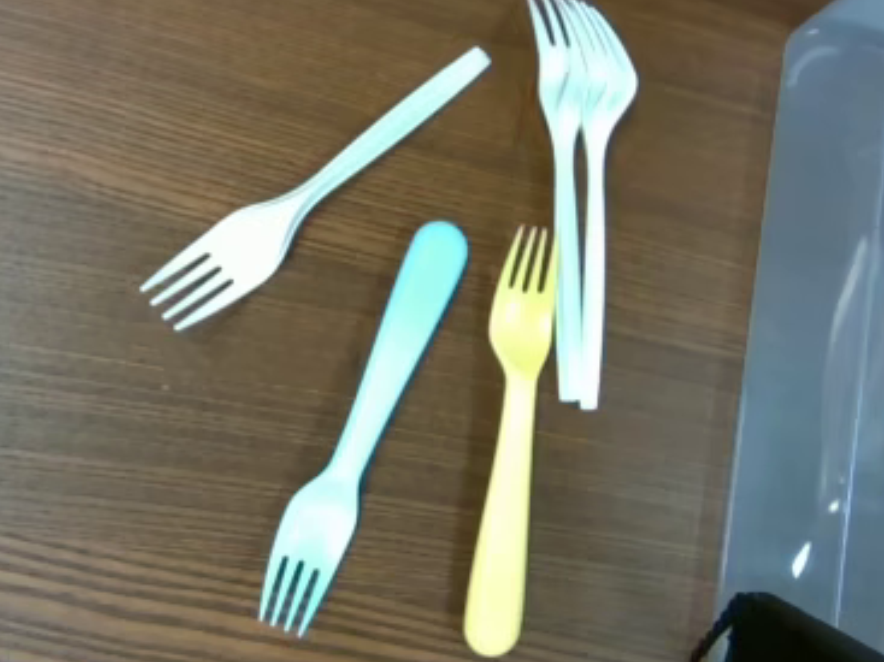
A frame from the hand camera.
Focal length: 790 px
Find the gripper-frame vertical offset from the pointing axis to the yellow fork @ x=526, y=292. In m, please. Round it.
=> down by 0.04
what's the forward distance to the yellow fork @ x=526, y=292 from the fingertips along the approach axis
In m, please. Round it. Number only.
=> 0.21
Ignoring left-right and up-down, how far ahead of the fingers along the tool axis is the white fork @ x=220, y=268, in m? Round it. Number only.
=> 0.20
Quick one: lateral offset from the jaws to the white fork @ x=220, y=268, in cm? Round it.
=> left by 5
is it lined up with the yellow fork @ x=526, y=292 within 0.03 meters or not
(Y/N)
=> N
